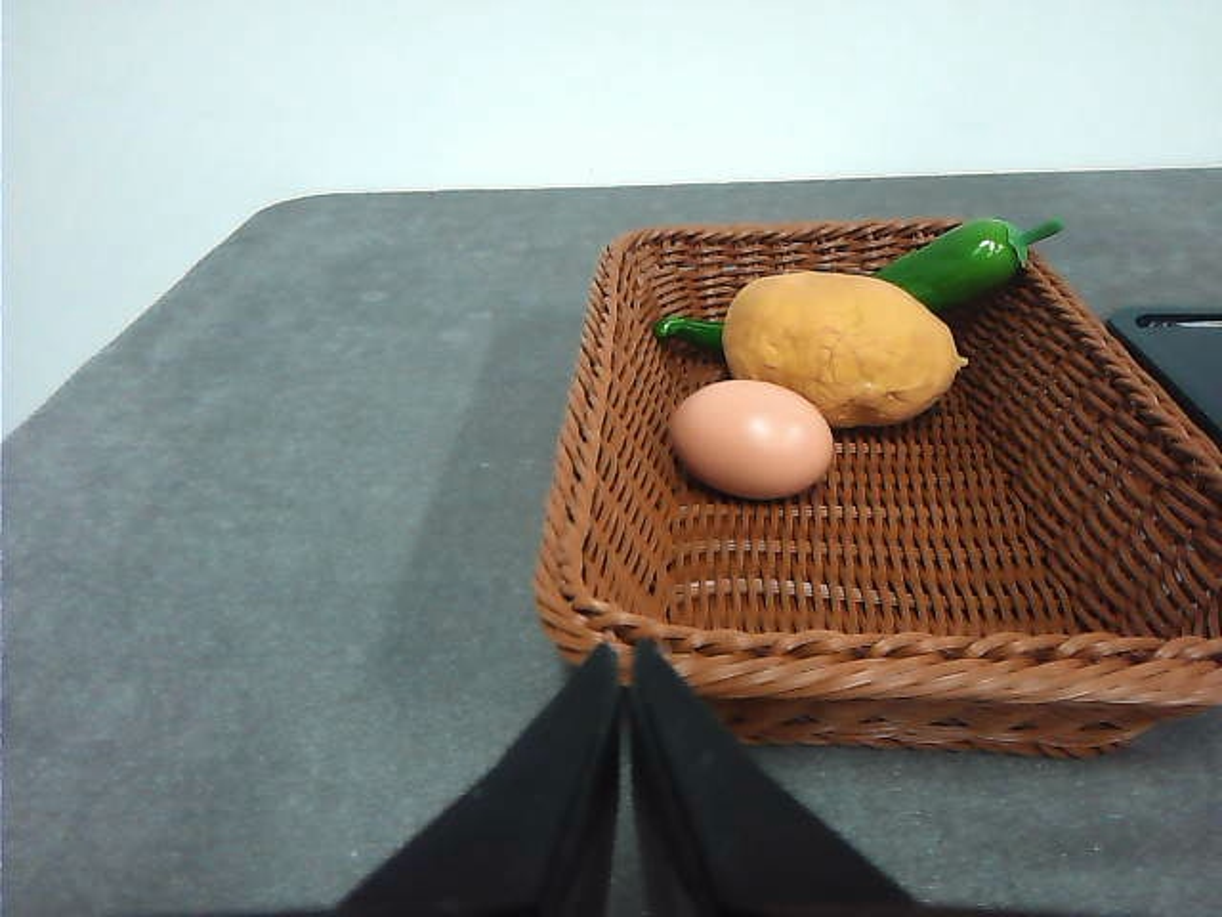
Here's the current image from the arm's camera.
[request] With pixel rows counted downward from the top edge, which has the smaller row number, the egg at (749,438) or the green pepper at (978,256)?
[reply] the green pepper
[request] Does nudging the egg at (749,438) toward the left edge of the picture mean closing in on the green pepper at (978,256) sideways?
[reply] no
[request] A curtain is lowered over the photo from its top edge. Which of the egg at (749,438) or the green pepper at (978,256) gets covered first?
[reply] the green pepper
